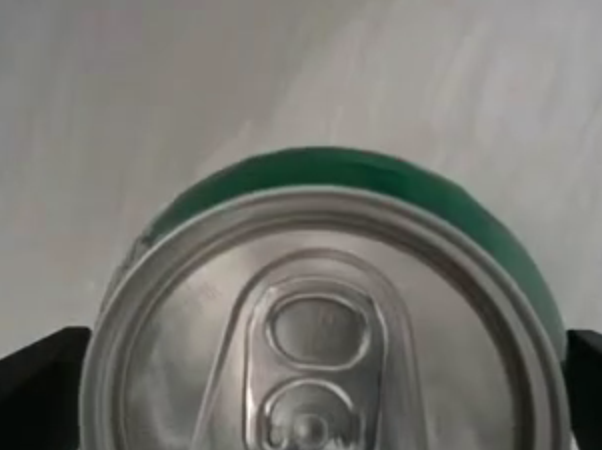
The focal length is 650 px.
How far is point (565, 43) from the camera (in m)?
0.18
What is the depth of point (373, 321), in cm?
9.0
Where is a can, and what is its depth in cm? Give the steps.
Position in the image: (325, 403)
Edges: (85, 374), (559, 374)
Apparent span = 559 - 85 = 474 px
Real span ≈ 6.5 cm
Distance = focal length * real span / apparent span = 650 * 6.5 / 474 = 8.9 cm
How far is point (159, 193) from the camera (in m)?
0.20
